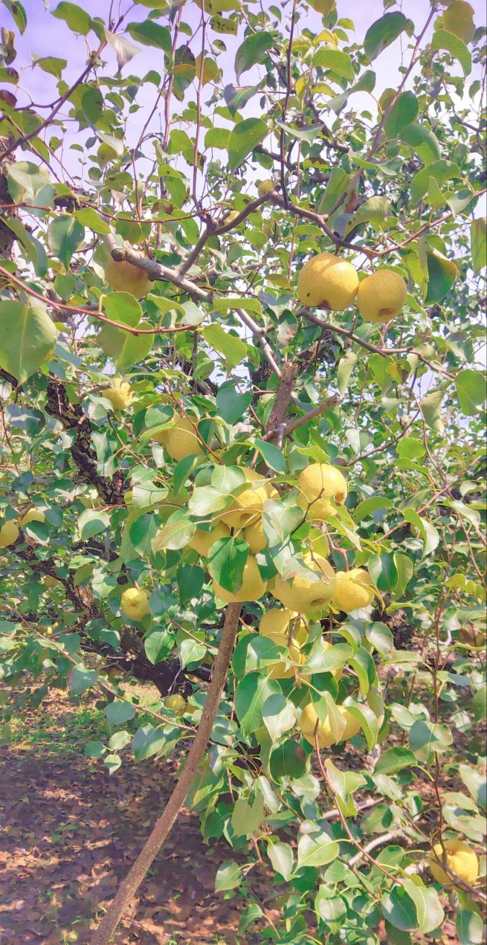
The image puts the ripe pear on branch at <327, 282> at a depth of 94.0 centimeters.
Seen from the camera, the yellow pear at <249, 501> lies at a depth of 80.6 centimeters.
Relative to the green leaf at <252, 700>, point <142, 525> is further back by 19.5 centimeters.
